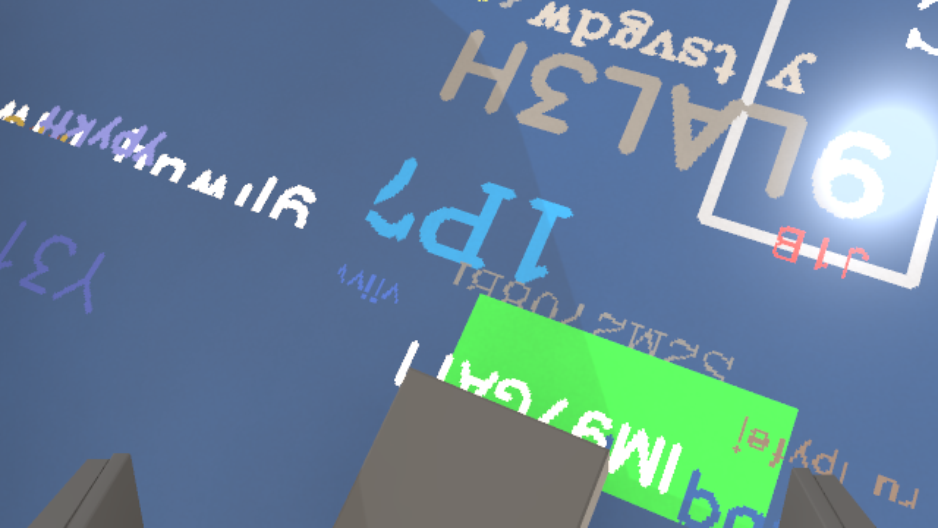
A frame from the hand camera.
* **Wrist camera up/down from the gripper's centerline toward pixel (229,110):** up
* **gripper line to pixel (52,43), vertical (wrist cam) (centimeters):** up 3.7
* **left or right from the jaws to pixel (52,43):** left
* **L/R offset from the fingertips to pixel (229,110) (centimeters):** left 4.9
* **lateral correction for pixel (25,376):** left
